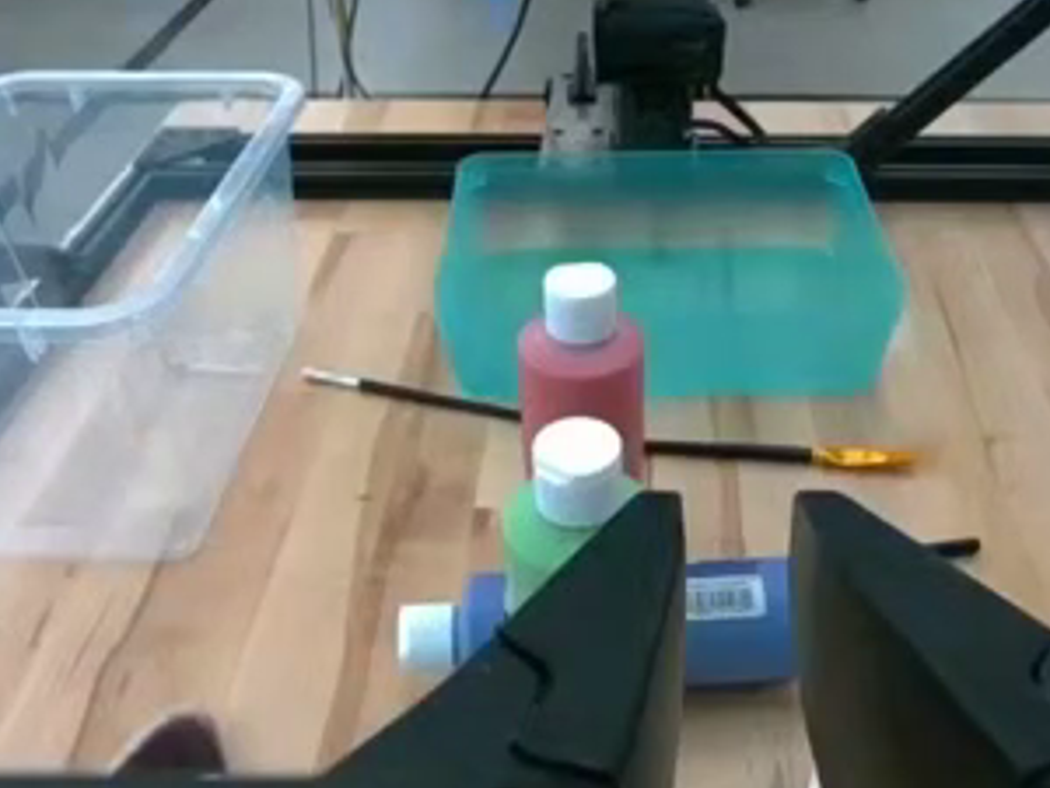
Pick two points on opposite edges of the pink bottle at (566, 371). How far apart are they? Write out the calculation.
Physical size ≈ 4.7 cm
Edges: (518, 373), (641, 370)
Size in pixels = √((641 - 518)² + (373 - 370)²) = 123 px
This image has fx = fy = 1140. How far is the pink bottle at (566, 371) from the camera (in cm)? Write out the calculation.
Distance = focal length × physical size / size in pixels = 1140 × 4.7 / 123 = 43.6 cm
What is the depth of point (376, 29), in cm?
337.5
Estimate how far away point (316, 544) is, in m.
0.538
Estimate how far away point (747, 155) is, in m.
0.760
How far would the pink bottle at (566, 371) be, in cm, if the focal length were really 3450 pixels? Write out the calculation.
Distance = focal length × physical size / size in pixels = 3450 × 4.7 / 123 = 131.8 cm
